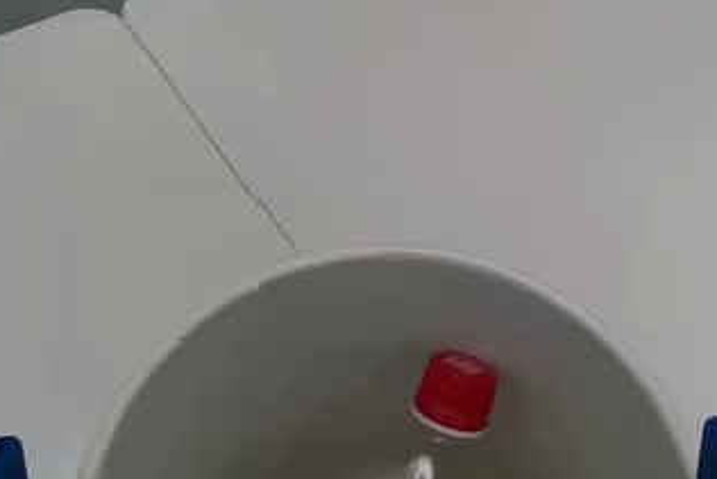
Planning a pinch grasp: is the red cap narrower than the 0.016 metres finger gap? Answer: no
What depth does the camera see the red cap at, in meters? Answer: 0.367 metres
